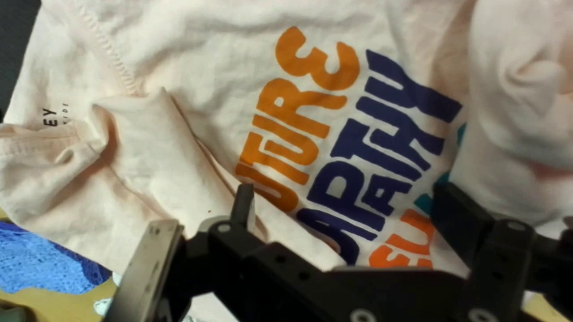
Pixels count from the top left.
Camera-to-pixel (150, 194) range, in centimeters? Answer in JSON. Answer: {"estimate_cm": 19.8}
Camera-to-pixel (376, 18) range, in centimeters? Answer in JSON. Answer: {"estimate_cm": 14.1}
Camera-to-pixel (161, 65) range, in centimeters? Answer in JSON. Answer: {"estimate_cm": 17.3}
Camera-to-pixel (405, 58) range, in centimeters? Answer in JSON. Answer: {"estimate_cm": 14.7}
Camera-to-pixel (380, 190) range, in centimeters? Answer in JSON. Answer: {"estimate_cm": 18.4}
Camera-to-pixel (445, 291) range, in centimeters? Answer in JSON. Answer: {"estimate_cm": 8.7}
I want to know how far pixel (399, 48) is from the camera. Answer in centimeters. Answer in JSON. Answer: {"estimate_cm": 14.5}
